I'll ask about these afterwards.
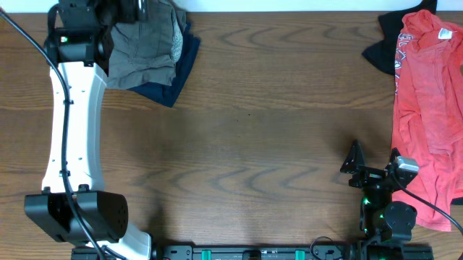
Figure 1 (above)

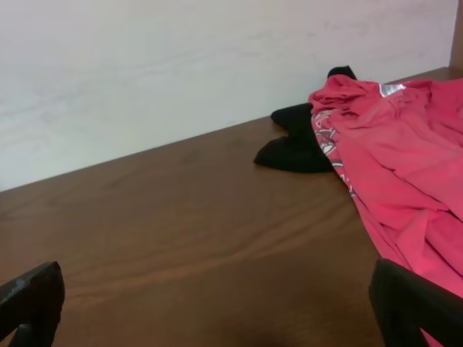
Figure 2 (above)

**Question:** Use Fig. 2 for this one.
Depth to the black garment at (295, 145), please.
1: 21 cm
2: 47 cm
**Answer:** 2

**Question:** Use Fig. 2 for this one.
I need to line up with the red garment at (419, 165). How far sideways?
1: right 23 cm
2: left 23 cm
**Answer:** 1

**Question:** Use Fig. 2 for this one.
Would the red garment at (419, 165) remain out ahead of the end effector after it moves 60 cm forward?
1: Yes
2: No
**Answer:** 2

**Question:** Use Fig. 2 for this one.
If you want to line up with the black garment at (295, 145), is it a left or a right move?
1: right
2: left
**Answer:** 1

